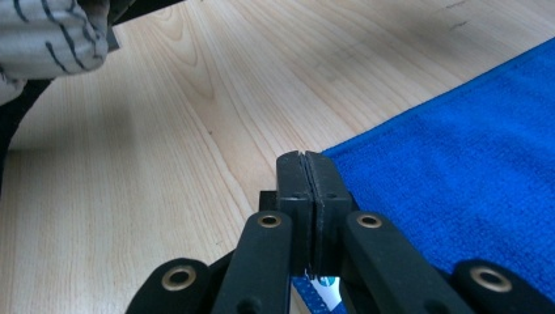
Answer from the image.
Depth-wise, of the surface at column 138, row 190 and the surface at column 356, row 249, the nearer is the surface at column 356, row 249.
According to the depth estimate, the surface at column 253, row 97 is 180 millimeters from the camera.
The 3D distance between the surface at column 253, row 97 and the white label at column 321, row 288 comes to 123 millimeters.
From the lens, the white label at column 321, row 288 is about 91 millimeters away.
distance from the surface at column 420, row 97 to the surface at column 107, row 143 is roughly 188 millimeters
